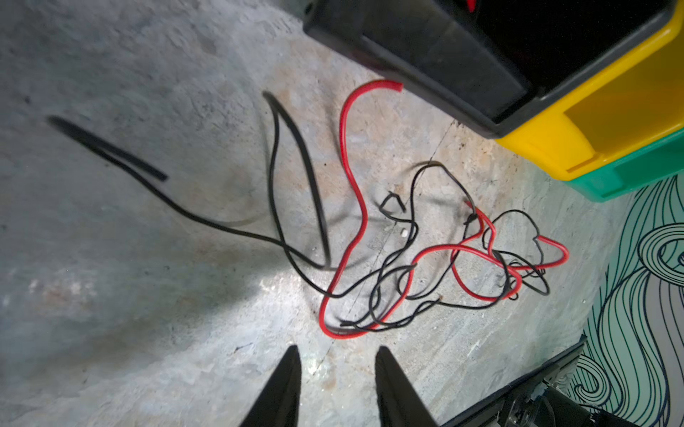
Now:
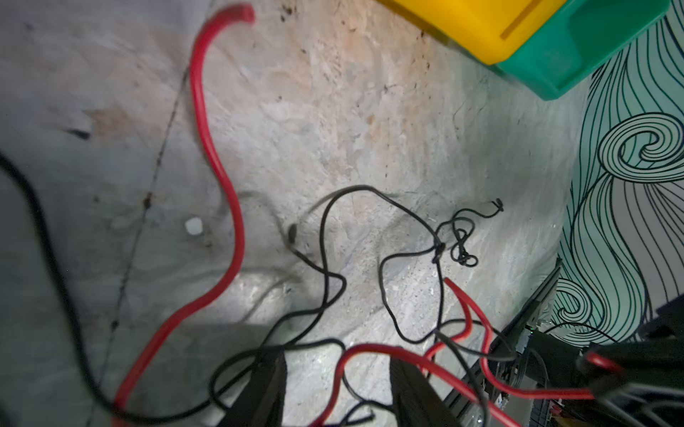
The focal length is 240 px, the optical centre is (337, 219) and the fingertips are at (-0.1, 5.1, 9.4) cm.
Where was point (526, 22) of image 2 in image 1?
[585, 167]
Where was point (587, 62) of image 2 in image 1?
[627, 185]
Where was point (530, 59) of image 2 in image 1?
[584, 182]
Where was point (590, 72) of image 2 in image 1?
[632, 190]
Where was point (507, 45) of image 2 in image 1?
[570, 175]
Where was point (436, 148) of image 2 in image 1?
[508, 218]
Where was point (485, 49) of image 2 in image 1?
[557, 175]
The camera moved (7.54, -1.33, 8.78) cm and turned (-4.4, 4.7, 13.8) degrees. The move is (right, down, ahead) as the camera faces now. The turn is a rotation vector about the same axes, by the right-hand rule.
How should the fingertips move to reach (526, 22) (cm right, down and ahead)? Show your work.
Match in image 1: (585, 167)
Lens distortion: small, but non-square pixels can throw off triangulation
Estimated depth ~ 10.5 cm
Right of the camera ~ 8.3 cm
Down from the camera ~ -8.1 cm
From the fingertips = (right, down, depth) - fingertips = (8.3, -8.1, 10.5) - (-0.1, 5.1, 9.4) = (8.4, -13.2, 1.1) cm
Is that point where the fingertips would close? no
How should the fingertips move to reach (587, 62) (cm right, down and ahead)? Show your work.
Match in image 1: (627, 185)
Lens distortion: small, but non-square pixels can throw off triangulation
Estimated depth ~ 17.4 cm
Right of the camera ~ 18.2 cm
Down from the camera ~ -10.7 cm
From the fingertips = (right, down, depth) - fingertips = (18.2, -10.7, 17.4) - (-0.1, 5.1, 9.4) = (18.3, -15.8, 8.0) cm
Is that point where the fingertips would close? no
